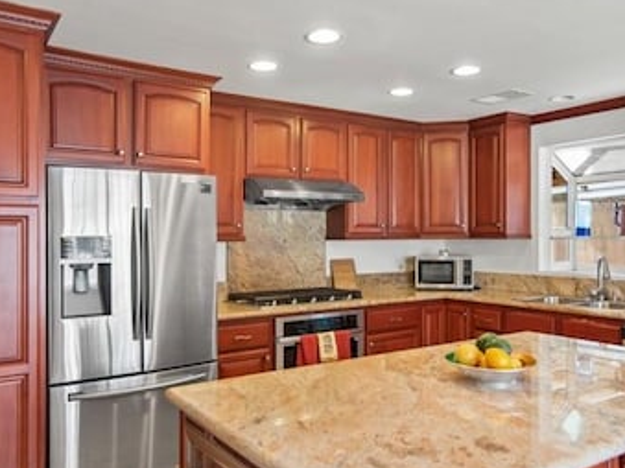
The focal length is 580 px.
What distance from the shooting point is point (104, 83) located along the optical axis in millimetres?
3226

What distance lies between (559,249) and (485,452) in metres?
3.91

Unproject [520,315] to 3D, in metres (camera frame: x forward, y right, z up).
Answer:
(4.13, 1.50, -0.59)

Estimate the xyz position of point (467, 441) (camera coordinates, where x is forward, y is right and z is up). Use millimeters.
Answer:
(1368, 368, -491)

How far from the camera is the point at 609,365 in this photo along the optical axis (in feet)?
6.83

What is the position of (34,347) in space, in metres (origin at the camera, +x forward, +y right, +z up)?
(2.61, -1.22, -0.50)

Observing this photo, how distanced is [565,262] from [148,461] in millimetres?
3526

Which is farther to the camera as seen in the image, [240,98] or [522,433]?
[240,98]

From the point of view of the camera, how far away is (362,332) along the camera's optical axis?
4232mm

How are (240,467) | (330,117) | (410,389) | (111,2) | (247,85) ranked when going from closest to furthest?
(240,467)
(410,389)
(111,2)
(247,85)
(330,117)

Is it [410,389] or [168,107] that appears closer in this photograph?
[410,389]

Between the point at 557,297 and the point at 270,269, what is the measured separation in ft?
7.48

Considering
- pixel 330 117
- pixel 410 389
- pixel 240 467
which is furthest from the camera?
pixel 330 117

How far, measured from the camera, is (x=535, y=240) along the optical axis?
15.9 feet

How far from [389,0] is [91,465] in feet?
8.75

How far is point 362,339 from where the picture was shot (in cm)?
423

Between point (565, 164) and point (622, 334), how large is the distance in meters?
1.68

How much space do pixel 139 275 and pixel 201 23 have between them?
1332 mm

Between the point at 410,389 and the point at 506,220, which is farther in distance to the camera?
the point at 506,220

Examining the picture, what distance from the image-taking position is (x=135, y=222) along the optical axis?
3.15m

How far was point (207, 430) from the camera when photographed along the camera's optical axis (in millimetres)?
1646

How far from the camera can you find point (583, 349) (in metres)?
2.38

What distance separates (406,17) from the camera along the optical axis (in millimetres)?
2606
